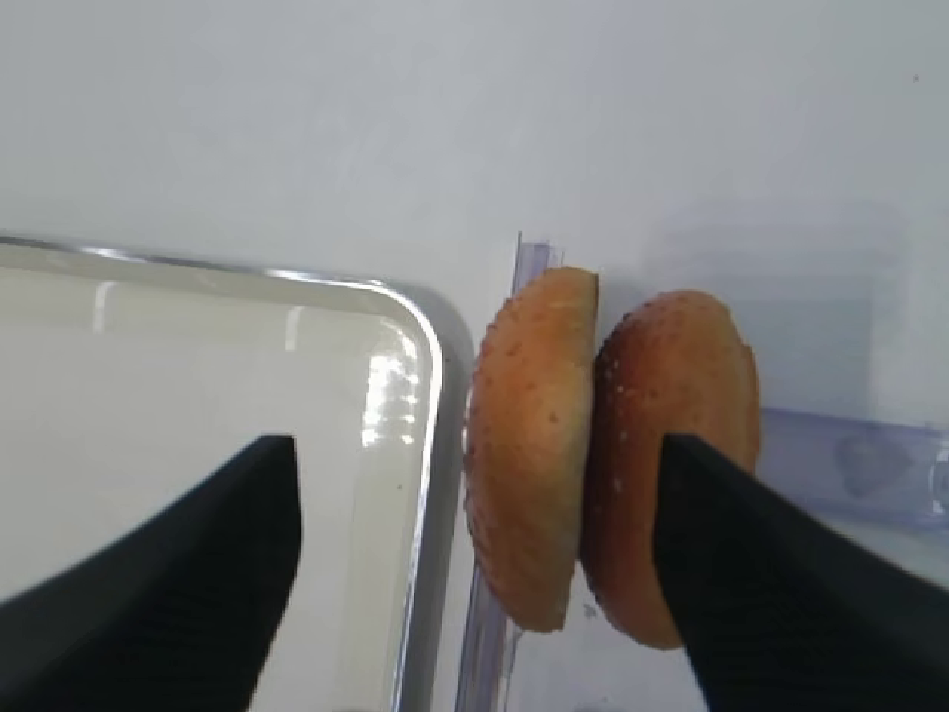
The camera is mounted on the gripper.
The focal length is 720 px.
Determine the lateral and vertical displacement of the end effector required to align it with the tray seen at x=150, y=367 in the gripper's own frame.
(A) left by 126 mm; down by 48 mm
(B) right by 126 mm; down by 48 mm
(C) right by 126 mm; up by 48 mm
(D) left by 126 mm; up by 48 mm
A
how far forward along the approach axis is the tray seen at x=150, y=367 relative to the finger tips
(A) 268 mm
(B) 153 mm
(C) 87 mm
B
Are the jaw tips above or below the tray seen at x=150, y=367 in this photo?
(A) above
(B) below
B
